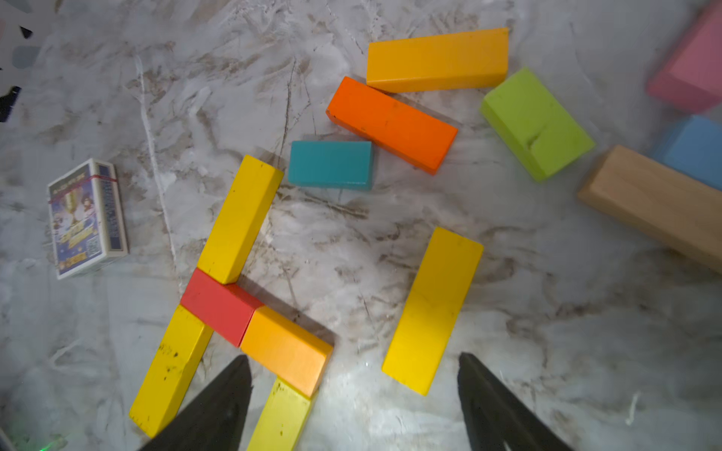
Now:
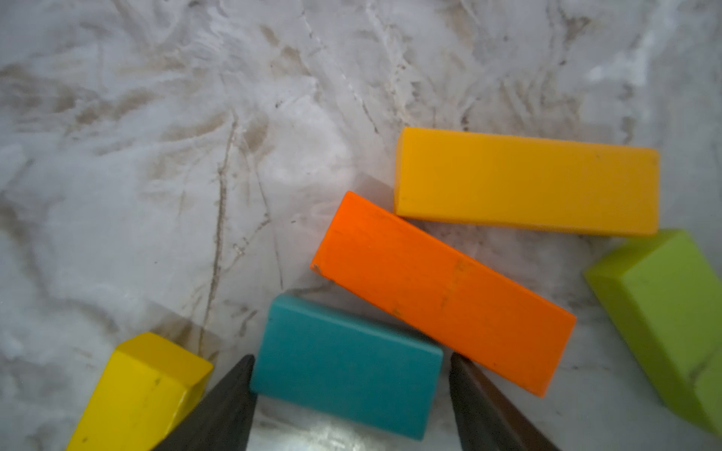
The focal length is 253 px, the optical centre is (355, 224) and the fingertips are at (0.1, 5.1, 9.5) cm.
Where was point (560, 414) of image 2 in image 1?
[464, 188]
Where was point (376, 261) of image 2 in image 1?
[355, 106]
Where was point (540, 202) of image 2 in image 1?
[441, 66]
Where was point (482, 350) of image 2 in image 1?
[405, 146]
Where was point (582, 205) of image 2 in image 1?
[464, 63]
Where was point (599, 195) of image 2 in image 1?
[473, 56]
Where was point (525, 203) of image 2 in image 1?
[433, 68]
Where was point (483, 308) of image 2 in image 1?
[408, 123]
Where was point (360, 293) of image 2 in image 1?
[347, 121]
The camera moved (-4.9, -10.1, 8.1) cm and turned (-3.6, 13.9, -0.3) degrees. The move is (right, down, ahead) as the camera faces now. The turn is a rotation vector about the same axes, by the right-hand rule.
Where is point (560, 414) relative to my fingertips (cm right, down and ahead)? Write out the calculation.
Same point in image 1: (464, 188)
Lens distortion: small
Corrected for the turn = (464, 188) rotated by (3.6, -13.9, 0.3) degrees = (398, 175)
Parallax in y = 175 - 414 = -239 px
Pixels from centre = 175 - 224 = -49 px
Depth = (focal length * move down - pixels from centre * move ahead) / parallax = (253 * (-10.1) - (-49) * 8.1) / (-239) = (-2555.3 - (-396.9)) / (-239) = -2158.4 / (-239) = 9.0 cm
Right of the camera: about 7.3 cm
Down from the camera: about 6.3 cm
From the fingertips = (right, down, depth) - fingertips = (7.3, 6.3, 9.0) - (0.1, 5.1, 9.5) = (7.2, 1.2, -0.5) cm
If I closed now, would that point be between the fingertips? no
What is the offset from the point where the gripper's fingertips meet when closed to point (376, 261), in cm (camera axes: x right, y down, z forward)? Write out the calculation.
Same point in image 1: (355, 106)
Lens distortion: small, but non-square pixels can throw off triangulation
Estimated depth: about 8.7 cm
Right of the camera = (x - centre x) * depth / focal length = (376 - 355) * 8.7 / 253 = 0.7 cm
Down from the camera = (y - centre y) * depth / focal length = (261 - 224) * 8.7 / 253 = 1.3 cm
From the fingertips = (right, down, depth) - fingertips = (0.7, 1.3, 8.7) - (0.1, 5.1, 9.5) = (0.6, -3.8, -0.8) cm
If I closed now, would that point be between the fingertips? no
